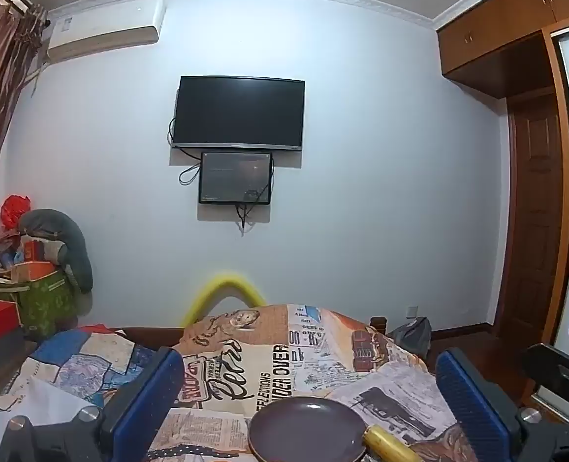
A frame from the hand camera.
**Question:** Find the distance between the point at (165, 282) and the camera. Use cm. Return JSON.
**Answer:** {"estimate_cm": 165.4}

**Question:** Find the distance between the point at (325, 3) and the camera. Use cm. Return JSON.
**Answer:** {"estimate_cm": 166.8}

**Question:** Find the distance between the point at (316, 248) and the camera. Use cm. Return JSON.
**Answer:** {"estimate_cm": 179.3}

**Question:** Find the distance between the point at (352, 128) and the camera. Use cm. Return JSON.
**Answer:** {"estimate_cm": 176.9}

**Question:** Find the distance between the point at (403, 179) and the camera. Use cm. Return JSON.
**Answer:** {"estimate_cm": 185.2}

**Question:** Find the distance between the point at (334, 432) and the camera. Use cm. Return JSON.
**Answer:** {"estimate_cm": 41.0}

